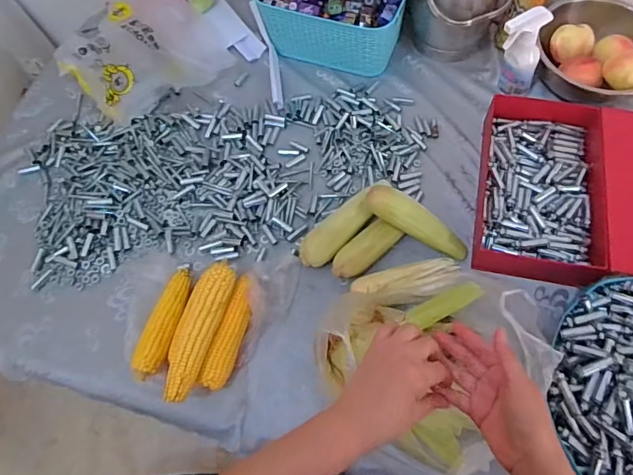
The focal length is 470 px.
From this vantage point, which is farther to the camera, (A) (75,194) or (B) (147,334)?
(A) (75,194)

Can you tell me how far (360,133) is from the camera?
843mm

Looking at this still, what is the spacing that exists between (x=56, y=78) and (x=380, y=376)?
888 mm

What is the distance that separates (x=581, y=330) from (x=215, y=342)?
49.2 centimetres

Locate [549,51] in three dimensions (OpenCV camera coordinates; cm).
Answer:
(45.3, -36.1, 86.0)

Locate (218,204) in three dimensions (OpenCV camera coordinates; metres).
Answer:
(-0.166, -0.059, 0.817)

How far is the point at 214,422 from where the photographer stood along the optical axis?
695 millimetres

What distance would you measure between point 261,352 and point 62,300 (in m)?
0.34

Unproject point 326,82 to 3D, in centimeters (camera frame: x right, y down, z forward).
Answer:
(2.1, -31.0, 91.4)

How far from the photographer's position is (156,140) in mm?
882

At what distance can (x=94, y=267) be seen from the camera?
0.79 meters

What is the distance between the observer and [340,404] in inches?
17.97

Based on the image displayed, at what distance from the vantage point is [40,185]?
86.5cm

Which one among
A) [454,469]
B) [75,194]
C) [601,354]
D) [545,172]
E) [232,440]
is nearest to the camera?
[454,469]

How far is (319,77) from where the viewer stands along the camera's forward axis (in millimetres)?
923

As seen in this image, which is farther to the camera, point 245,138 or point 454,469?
point 245,138

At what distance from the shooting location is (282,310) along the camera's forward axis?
726 millimetres

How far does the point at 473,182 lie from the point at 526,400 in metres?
0.46

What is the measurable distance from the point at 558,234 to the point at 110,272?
0.71m

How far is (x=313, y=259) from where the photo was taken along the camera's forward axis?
741mm

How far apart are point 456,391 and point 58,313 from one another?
0.62m

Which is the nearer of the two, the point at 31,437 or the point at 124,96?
the point at 124,96

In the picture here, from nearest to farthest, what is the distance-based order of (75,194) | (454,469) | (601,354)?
(454,469) → (601,354) → (75,194)
